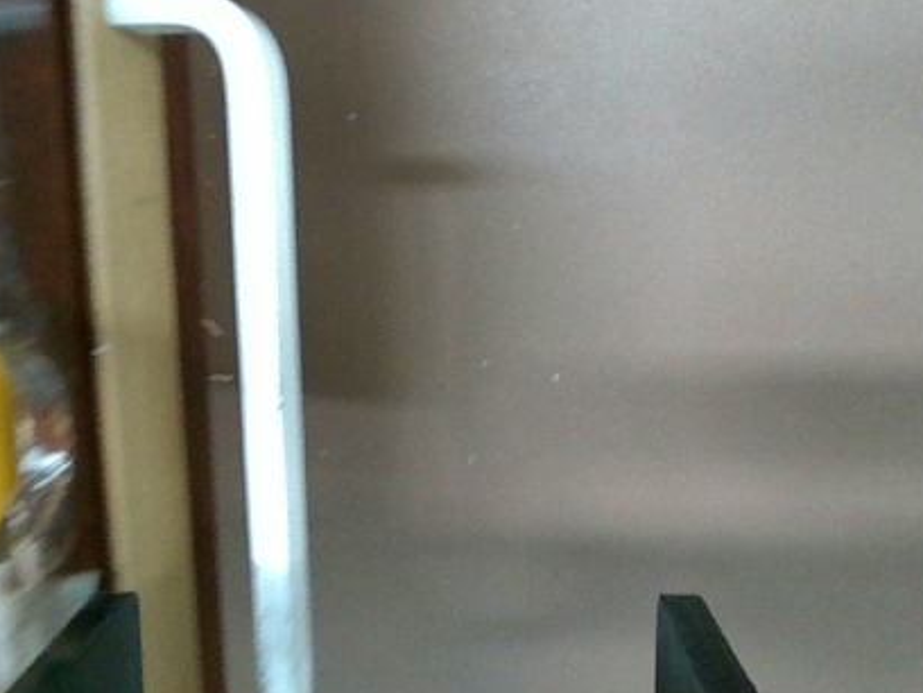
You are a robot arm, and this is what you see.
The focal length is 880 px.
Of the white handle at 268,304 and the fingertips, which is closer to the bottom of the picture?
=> The fingertips are nearer the bottom of the picture than the white handle at 268,304.
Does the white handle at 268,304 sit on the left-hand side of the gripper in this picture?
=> Yep
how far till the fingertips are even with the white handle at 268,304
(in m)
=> That'd be 0.014 m.
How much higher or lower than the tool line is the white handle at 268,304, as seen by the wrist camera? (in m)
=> Around 0.059 m up, I think.
